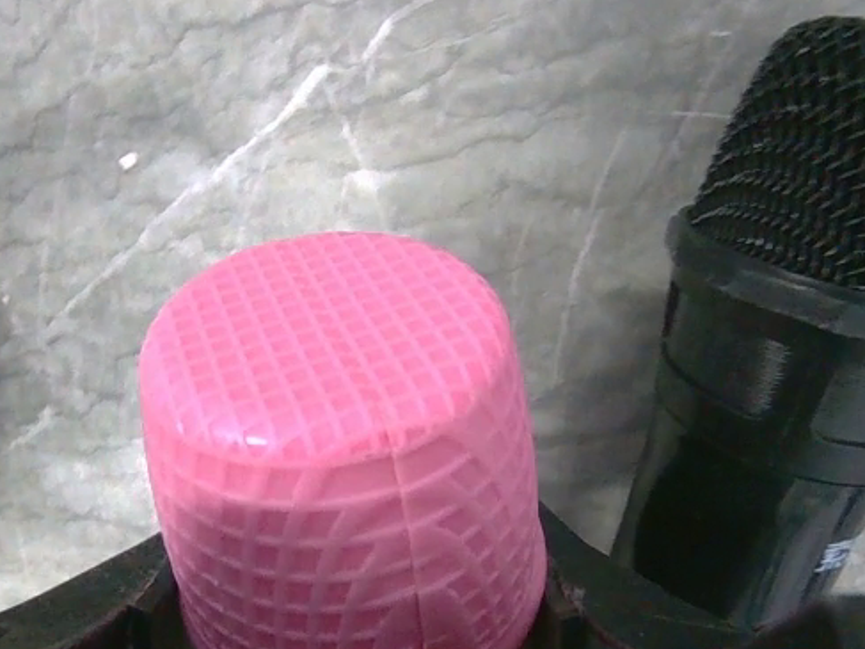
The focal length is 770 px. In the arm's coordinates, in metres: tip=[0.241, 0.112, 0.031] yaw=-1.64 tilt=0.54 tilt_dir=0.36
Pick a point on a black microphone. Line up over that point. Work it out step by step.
Black microphone: pixel (864, 232)
Going straight down, the gripper lands at: (380, 495)
Error right in the image: about 0.069 m
Error up in the image: about 0.057 m
Image right, in the arm's axes = (cos(yaw), sin(yaw)) = (cos(-1.64), sin(-1.64)) = (-0.069, -0.998)
Image up, in the arm's axes = (-sin(yaw), cos(yaw)) = (0.998, -0.069)
Move = error right * image right + error up * image up = 0.069 * (-0.069, -0.998) + 0.057 * (0.998, -0.069) = (0.052, -0.073) m
New position = tip + move = (0.241, 0.112) + (0.052, -0.073) = (0.293, 0.039) m
Distance to move = sqrt(0.052^2 + (-0.073)^2) = 0.090 m
Lined up before the move (within 0.02 m)? 0.090 >= 0.02, so no
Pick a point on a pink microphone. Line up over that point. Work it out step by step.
Pink microphone: pixel (341, 459)
Going straight down, the gripper lands at: (380, 495)
Error right in the image: about 0.013 m, after correcting for the viewing angle (in raw pixels, the point is left of the landing spot)
Error up in the image: about 0.038 m
Image right, in the arm's axes = (cos(yaw), sin(yaw)) = (cos(-1.64), sin(-1.64)) = (-0.069, -0.998)
Image up, in the arm's axes = (-sin(yaw), cos(yaw)) = (0.998, -0.069)
Move = error right * image right + error up * image up = 0.013 * (-0.069, -0.998) + 0.038 * (0.998, -0.069) = (0.037, -0.016) m
New position = tip + move = (0.241, 0.112) + (0.037, -0.016) = (0.278, 0.096) m
Distance to move = sqrt(0.037^2 + (-0.016)^2) = 0.040 m
Lined up before the move (within 0.02 m)? 0.040 >= 0.02, so no
